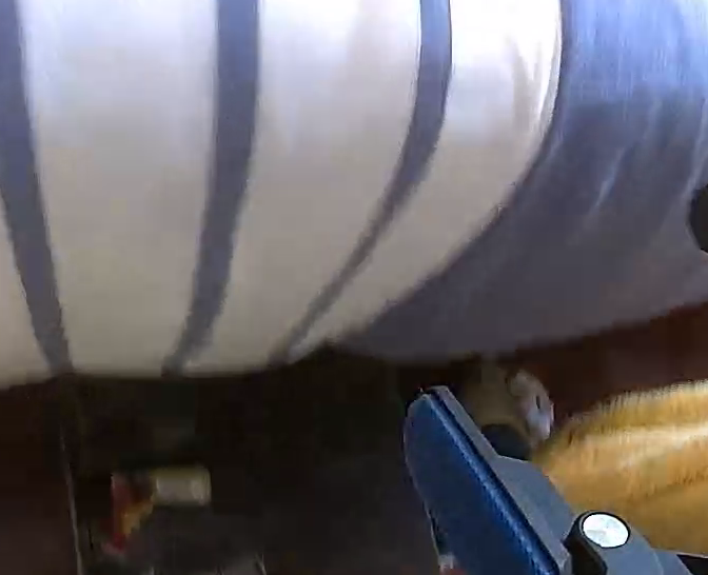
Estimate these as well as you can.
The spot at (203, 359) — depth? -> 28.3 centimeters
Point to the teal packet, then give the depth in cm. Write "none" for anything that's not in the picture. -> none
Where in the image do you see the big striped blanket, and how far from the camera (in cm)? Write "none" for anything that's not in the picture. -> (120, 47), 12.5 centimeters
